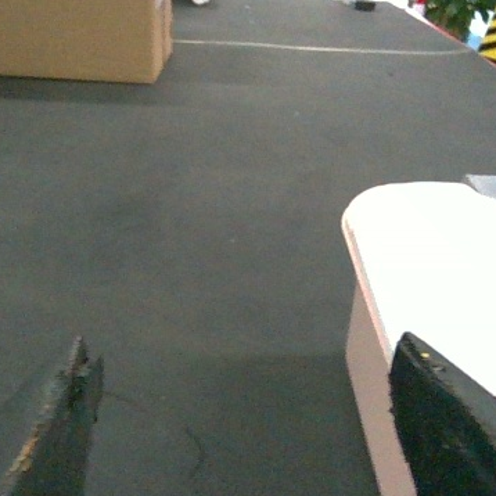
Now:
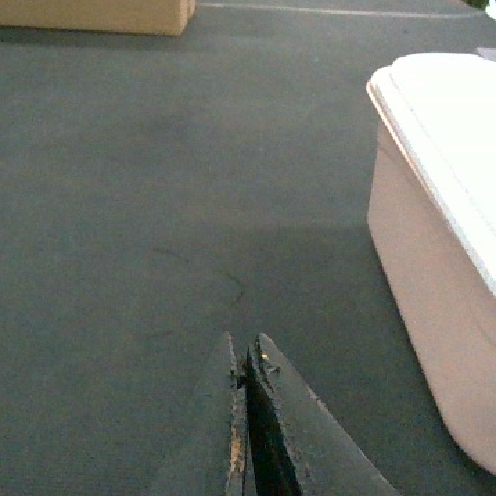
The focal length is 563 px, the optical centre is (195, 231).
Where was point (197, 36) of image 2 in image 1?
[172, 83]
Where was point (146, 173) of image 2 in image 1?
[103, 278]
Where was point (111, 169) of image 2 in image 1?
[65, 272]
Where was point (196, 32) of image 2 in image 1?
[171, 78]
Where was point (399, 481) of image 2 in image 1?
out of view
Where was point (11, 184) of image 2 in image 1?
out of view
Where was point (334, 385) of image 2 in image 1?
out of view
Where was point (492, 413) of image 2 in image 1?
out of view
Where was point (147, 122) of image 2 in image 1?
[110, 203]
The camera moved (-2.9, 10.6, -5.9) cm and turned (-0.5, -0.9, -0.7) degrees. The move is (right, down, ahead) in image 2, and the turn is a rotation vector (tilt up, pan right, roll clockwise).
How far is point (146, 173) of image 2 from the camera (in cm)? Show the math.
In image 1: (103, 278)
Lens distortion: small
Without the rotation = (103, 278) rotated by (0.5, 0.9, 0.7) degrees = (112, 272)
Parallax in y = 272 - 173 = 99 px
Pixels from centre = 272 - 231 = 41 px
Depth = (focal length × move down - pixels from centre × move ahead) / parallax = (563 × 10.6 - 41 × (-5.9)) / 99 = (5967.8 - (-241.9)) / 99 = 6209.7 / 99 = 62.7 cm
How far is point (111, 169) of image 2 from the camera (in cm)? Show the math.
In image 1: (65, 272)
Lens distortion: small
Without the rotation = (65, 272) rotated by (0.5, 0.9, 0.7) degrees = (74, 265)
Parallax in y = 265 - 169 = 96 px
Pixels from centre = 265 - 231 = 34 px
Depth = (focal length × move down - pixels from centre × move ahead) / parallax = (563 × 10.6 - 34 × (-5.9)) / 96 = (5967.8 - (-200.6)) / 96 = 6168.4 / 96 = 64.3 cm
